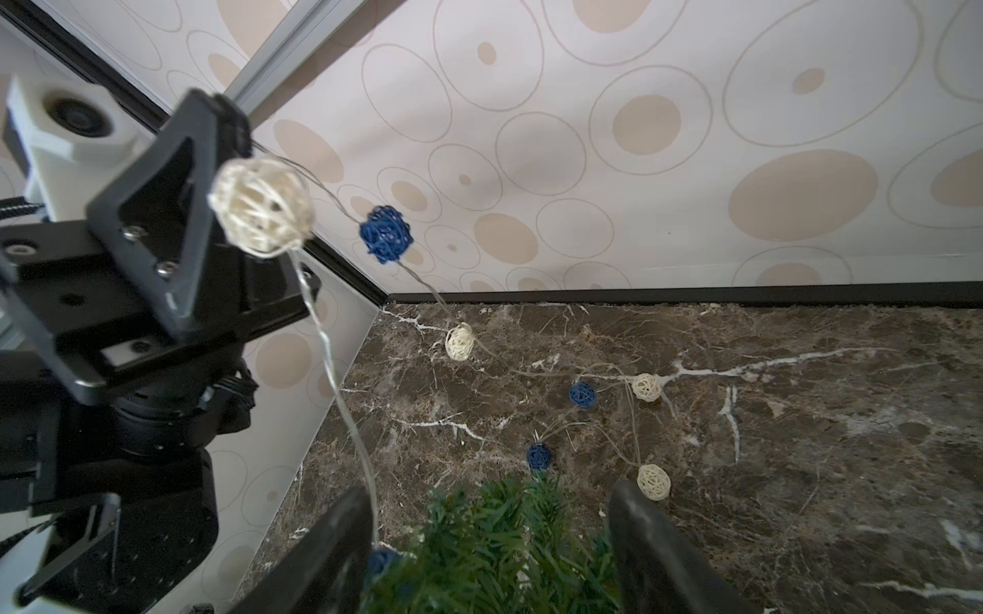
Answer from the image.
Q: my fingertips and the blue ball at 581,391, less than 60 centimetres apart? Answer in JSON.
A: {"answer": true}
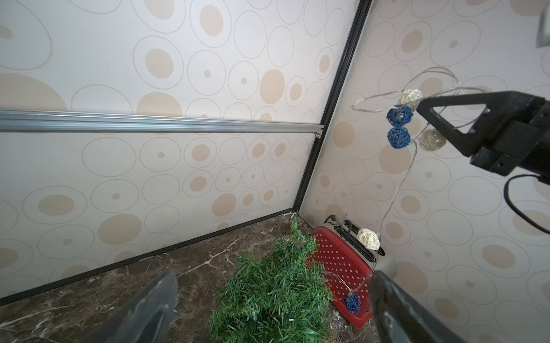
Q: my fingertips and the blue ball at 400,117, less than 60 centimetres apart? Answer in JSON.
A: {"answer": true}
